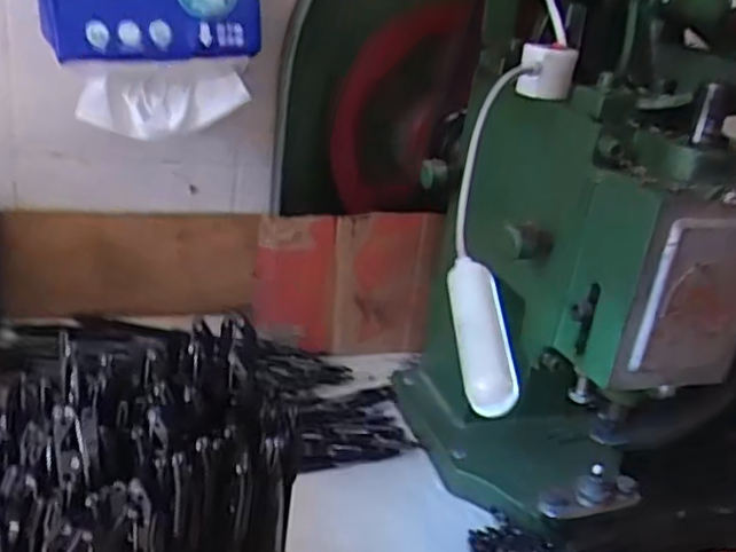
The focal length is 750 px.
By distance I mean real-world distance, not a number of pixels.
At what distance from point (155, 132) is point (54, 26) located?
11.5cm

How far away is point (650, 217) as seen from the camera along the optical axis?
0.40 metres

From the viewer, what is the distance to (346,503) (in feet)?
1.85

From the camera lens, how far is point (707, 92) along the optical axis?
0.41m

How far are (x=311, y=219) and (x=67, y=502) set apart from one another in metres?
0.46

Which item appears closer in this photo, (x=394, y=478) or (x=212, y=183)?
(x=394, y=478)

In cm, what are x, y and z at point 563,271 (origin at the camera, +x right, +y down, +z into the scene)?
(12.2, -0.3, 47.1)

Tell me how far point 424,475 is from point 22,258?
418 mm

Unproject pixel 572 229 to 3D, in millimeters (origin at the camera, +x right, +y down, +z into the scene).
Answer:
(124, -28, 459)

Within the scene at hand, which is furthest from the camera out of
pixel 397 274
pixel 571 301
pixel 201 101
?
pixel 397 274

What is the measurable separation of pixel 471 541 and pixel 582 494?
0.08 m

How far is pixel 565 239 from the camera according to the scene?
46.7cm

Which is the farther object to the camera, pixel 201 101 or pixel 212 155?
pixel 212 155

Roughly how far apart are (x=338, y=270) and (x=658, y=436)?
31.5cm

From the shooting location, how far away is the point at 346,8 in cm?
68.8

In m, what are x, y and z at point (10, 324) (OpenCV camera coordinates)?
(-0.339, 0.046, 0.716)

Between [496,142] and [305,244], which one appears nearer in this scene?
[496,142]

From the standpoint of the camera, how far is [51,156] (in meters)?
0.69

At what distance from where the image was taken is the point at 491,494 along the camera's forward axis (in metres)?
0.55

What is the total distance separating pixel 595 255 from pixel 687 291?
0.05 metres

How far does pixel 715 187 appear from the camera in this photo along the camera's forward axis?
411 mm

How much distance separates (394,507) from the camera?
562mm

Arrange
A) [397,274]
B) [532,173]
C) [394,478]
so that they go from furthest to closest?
[397,274], [394,478], [532,173]
